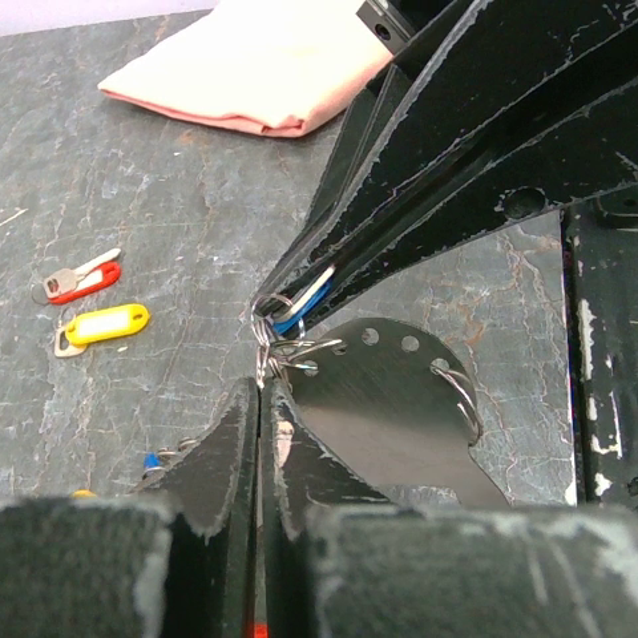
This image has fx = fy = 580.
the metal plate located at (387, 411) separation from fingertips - 35 mm.
